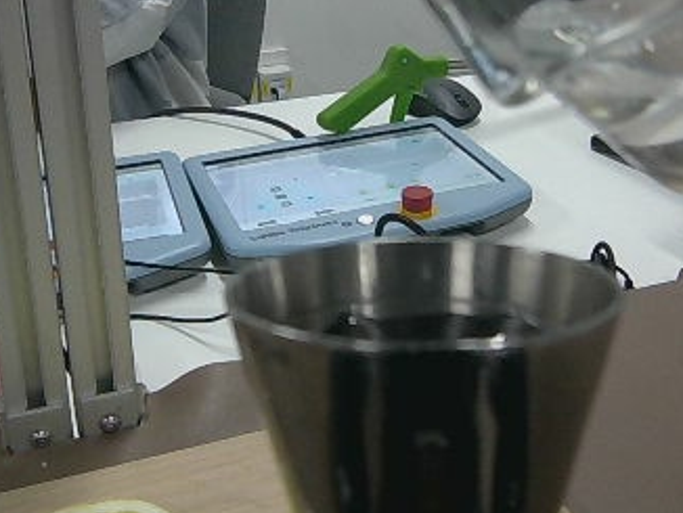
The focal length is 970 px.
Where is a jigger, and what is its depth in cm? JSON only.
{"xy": [426, 371], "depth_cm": 9.6}
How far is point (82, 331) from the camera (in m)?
0.463
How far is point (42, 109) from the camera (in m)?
0.423
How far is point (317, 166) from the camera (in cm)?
98.8
